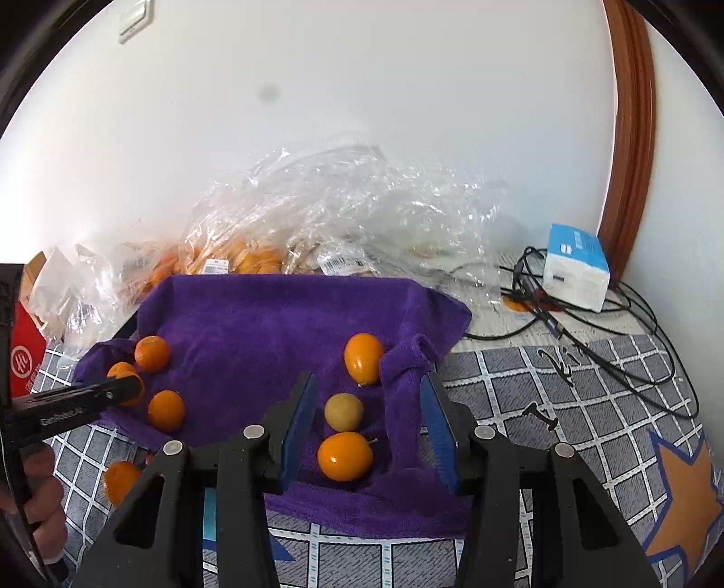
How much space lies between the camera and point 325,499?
11.6cm

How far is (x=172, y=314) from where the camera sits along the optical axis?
29.4cm

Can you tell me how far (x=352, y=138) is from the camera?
1.068ft

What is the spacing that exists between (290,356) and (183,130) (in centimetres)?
39.5

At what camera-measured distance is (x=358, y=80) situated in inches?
10.78

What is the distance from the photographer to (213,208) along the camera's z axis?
0.340 meters

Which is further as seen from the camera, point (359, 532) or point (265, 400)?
point (265, 400)

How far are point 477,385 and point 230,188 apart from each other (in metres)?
0.381

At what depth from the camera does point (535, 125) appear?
11.23 inches

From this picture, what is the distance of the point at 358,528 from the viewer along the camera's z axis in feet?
0.393

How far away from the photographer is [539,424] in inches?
6.38

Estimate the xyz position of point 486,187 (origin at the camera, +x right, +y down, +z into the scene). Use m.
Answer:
(0.136, -0.139, 0.281)

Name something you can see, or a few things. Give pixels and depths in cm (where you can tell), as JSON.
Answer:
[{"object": "red box", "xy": [25, 362]}, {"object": "blue-white box", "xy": [575, 266], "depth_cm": 25.7}, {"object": "towel", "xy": [272, 325], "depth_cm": 27.4}, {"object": "yellow fruit", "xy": [343, 411], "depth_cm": 17.1}]

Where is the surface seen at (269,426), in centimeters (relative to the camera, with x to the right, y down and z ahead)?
(-3.0, 3.7, 7.7)

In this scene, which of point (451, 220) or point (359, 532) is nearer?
point (359, 532)

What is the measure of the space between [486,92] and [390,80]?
131 mm

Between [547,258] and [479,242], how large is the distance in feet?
0.293

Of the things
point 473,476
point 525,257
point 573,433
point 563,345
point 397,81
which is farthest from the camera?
point 525,257
